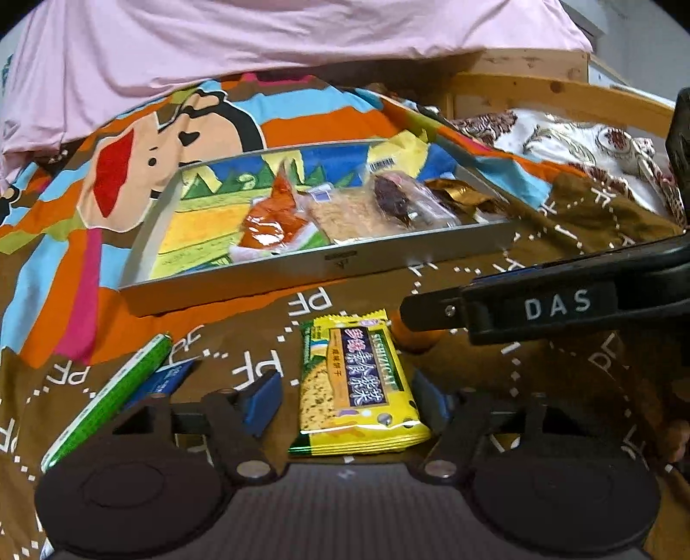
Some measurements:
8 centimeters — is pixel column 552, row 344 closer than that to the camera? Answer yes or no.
no
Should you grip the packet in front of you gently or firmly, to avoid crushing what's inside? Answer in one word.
Gently
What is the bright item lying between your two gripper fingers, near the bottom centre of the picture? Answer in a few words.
a yellow snack packet
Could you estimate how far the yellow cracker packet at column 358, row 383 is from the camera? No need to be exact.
Close to 15 centimeters.
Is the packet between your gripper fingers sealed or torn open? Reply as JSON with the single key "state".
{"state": "sealed"}
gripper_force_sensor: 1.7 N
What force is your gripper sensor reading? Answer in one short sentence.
My gripper force sensor reads 1.7 N.
